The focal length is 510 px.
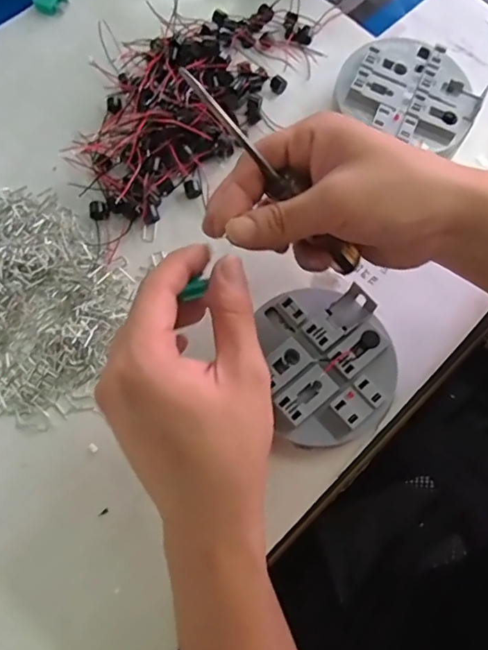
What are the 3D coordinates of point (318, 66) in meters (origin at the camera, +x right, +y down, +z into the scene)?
(0.061, -0.212, 0.411)

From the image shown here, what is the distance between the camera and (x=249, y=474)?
22.5 cm

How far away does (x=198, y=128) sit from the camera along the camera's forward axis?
37.2cm

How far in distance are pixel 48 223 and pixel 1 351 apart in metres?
0.096

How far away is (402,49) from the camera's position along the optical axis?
1.245 feet

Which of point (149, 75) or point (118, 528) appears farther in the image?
point (149, 75)

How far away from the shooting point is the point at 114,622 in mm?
291

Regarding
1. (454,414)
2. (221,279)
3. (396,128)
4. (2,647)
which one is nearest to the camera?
(221,279)

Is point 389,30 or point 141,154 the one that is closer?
point 141,154

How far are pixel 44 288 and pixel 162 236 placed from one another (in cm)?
8.9

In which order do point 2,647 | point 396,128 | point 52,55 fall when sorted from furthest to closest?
point 52,55, point 396,128, point 2,647

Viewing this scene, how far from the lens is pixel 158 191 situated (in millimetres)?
377

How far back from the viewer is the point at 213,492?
22.2 cm

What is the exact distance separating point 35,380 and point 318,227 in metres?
0.207

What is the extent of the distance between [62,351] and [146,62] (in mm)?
230

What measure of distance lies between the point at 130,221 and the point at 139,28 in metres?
0.179

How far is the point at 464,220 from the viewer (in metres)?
0.249

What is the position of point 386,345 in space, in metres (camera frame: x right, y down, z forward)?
(0.093, 0.013, 0.327)

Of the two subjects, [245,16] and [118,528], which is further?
[245,16]

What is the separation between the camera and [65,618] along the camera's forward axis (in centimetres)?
29.1

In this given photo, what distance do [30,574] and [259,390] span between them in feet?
0.603

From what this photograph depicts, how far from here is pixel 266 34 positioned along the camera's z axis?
41.8 cm

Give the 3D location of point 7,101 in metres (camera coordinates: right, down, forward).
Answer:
(-0.185, -0.175, 0.398)
